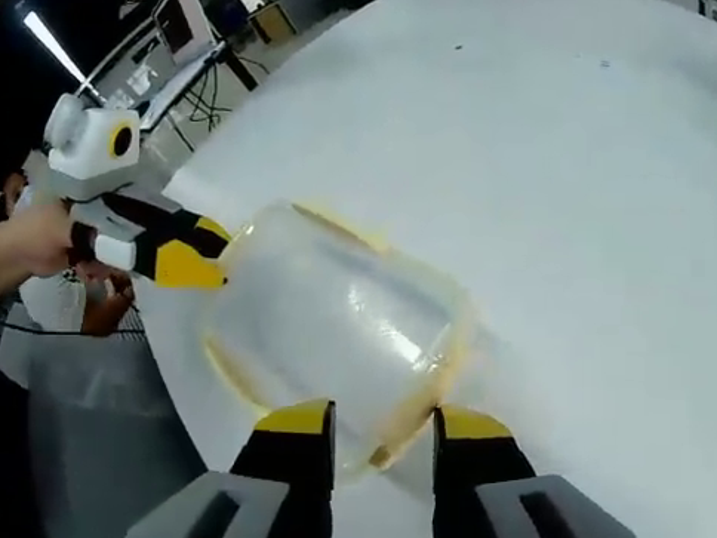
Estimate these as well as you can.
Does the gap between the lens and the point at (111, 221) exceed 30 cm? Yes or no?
No
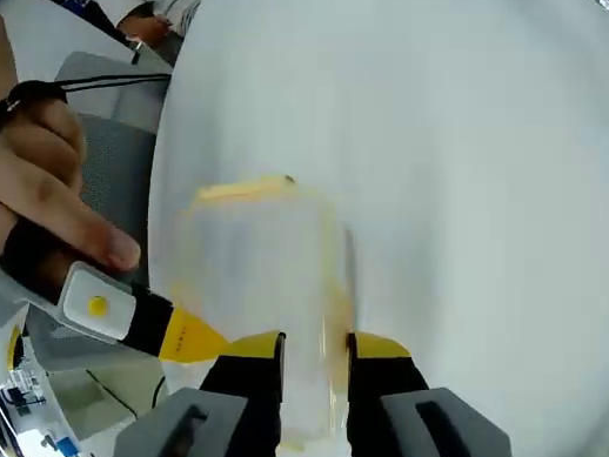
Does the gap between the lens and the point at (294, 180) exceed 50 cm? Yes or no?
No
